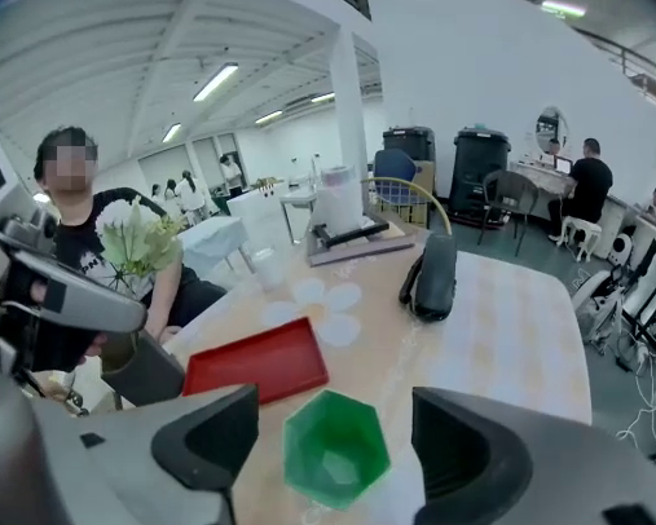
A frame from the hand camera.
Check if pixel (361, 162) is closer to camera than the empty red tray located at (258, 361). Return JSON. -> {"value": false}
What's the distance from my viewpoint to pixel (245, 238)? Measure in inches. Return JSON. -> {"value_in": 72.1}
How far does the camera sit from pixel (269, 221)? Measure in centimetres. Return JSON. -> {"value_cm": 364.4}
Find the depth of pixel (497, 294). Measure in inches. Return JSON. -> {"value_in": 9.9}
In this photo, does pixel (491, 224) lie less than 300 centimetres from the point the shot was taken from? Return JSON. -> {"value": true}
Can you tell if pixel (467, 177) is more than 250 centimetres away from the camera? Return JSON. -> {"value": false}
